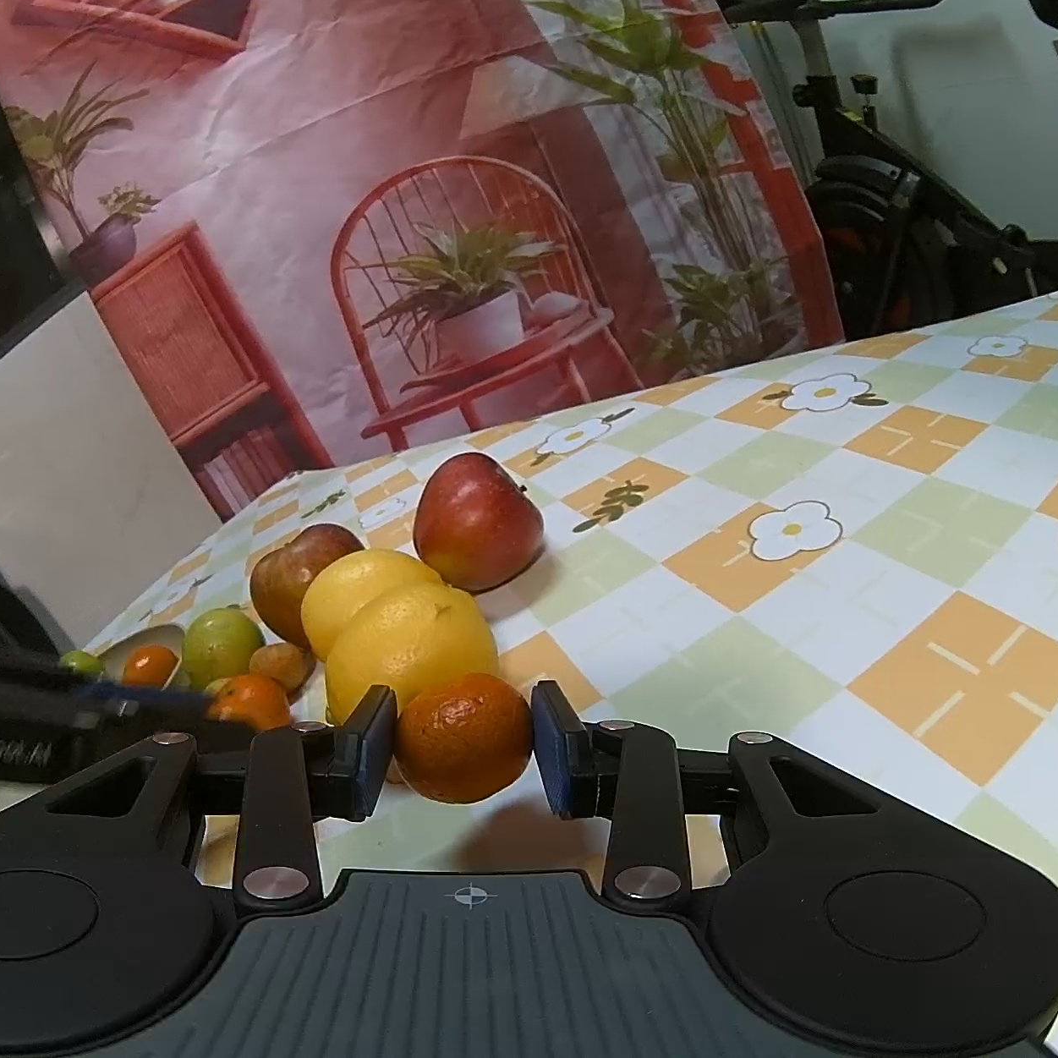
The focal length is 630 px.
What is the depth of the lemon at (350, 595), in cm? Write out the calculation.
Physical size ~ 5.6 cm
Edge pixels: (303, 628), (408, 556)
Size in the image = sqrt((408 - 303)**2 + (628 - 556)**2) = 127 px
Depth = focal length * physical size / size in the image = 630 * 5.6 / 127 = 27.8 cm
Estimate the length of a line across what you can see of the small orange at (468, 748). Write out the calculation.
Physical size ~ 2.7 cm
Edge pixels: (442, 685), (488, 796)
Size in the image = sqrt((488 - 442)**2 + (796 - 685)**2) = 120 px
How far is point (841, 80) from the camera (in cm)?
79.1
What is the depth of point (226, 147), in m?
0.782
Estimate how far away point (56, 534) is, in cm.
121.0
